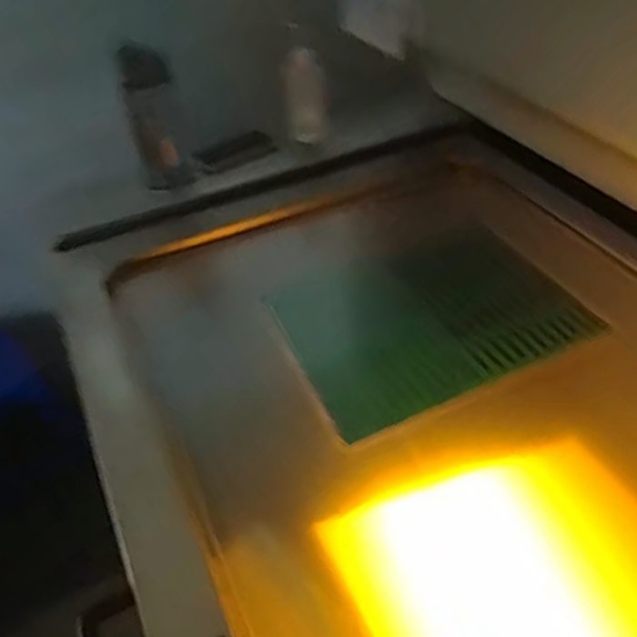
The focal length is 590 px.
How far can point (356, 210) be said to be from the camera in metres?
1.130

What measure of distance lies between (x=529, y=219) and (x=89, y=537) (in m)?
1.467

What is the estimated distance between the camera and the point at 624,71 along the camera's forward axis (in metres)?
0.901

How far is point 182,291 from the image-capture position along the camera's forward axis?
1.065 metres

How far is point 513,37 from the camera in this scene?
95.6cm

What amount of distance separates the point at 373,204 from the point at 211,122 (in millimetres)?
709

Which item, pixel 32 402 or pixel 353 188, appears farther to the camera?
pixel 32 402

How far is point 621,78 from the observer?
908 mm

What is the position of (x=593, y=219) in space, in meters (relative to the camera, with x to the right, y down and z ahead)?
(0.496, -0.178, 1.068)

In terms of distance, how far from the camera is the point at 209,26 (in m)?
1.463

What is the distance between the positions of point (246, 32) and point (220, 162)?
0.552 m

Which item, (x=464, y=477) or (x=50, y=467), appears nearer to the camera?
(x=464, y=477)

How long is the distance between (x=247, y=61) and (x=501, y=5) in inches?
32.88

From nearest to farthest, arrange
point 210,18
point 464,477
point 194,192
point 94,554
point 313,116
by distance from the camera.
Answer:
point 464,477, point 194,192, point 313,116, point 210,18, point 94,554

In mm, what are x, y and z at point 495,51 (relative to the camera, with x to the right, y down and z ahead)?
(293, -443, 983)

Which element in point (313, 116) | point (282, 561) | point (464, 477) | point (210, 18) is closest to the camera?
point (282, 561)

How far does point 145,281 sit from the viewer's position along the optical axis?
40.62 inches

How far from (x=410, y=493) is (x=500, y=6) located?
31.04 inches

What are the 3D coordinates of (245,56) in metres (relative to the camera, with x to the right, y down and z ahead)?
(-0.194, -0.694, 1.572)

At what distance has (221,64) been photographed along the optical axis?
155.5cm

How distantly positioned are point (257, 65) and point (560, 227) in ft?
3.054

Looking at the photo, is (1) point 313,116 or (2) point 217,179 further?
(1) point 313,116

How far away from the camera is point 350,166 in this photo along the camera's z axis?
1220 mm
